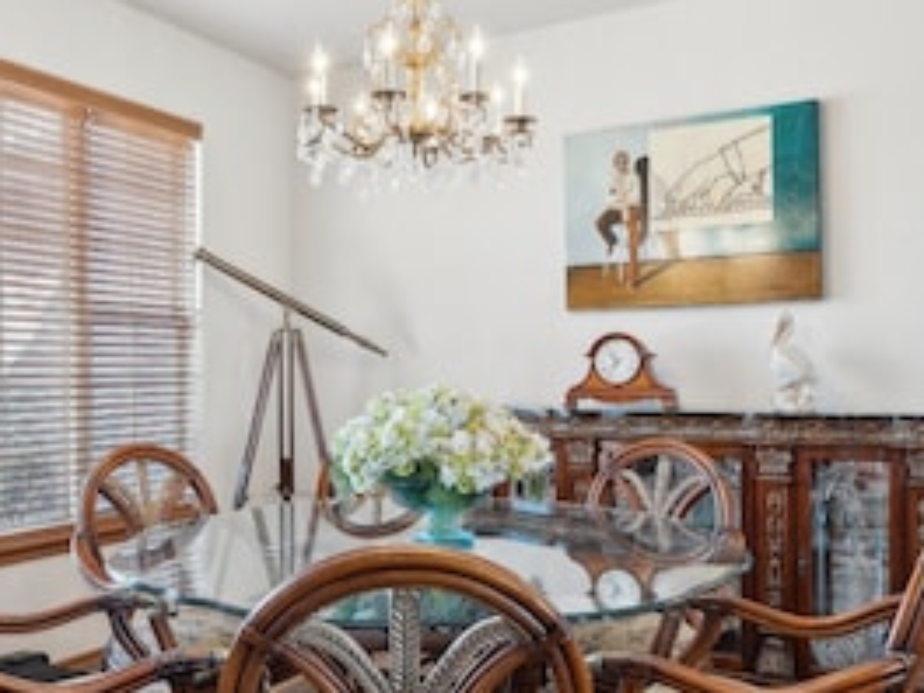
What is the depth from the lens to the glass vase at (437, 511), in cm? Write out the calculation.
Edges: (390, 491), (473, 504)
Real size across the line of sight ≈ 19.0 cm
Apparent size = √((473 - 390)² + (504 - 491)²) = 84 px
Focal length ≈ 940 px
Distance from the camera = focal length × real size / apparent size = 940 × 19.0 / 84 = 212.6 cm
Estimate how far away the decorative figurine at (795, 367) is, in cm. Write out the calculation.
Edges: (782, 311), (803, 412)
Real size across the line of sight ≈ 37.8 cm
Apparent size = √((803 - 782)² + (412 - 311)²) = 103 px
Distance from the camera = focal length × real size / apparent size = 940 × 37.8 / 103 = 345.0 cm
